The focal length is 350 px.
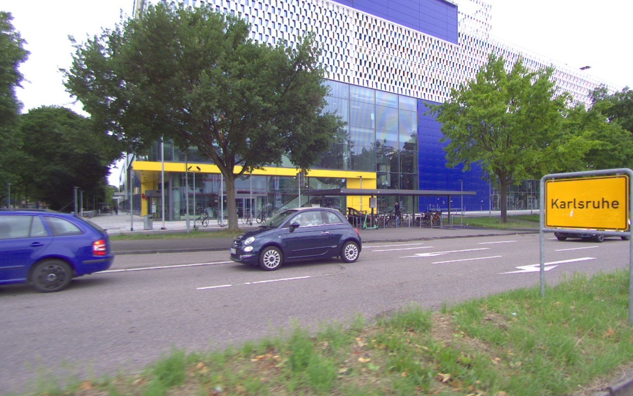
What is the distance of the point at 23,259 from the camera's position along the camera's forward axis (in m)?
6.08

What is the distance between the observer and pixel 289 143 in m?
19.1

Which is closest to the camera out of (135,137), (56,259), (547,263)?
(56,259)

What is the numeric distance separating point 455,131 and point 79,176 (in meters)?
62.5

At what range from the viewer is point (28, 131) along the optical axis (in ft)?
212

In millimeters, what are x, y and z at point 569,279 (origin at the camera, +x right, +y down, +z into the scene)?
(4170, 1294, 5614)

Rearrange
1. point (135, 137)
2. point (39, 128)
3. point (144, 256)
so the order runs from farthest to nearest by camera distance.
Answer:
1. point (39, 128)
2. point (135, 137)
3. point (144, 256)

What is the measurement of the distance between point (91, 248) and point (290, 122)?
10.7 metres

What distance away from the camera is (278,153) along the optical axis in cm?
1625

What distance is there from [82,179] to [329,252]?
6711cm

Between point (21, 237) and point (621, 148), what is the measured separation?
43.1 m

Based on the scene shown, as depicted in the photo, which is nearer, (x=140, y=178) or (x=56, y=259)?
(x=56, y=259)

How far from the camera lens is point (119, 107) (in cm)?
1448

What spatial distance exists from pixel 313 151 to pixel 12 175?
55539 mm

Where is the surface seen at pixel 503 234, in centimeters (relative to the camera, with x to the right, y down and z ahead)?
(1043, 195, 1911)

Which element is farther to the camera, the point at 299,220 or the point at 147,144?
the point at 147,144

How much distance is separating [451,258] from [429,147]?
42.1 meters

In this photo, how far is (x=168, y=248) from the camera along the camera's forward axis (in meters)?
12.8

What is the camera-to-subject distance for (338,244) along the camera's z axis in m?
9.30

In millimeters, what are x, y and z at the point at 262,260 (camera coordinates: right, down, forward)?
(-1264, 1405, 8183)

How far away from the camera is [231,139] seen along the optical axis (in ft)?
55.7

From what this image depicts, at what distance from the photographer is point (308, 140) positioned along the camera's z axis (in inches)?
701

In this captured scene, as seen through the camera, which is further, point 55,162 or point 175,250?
point 55,162
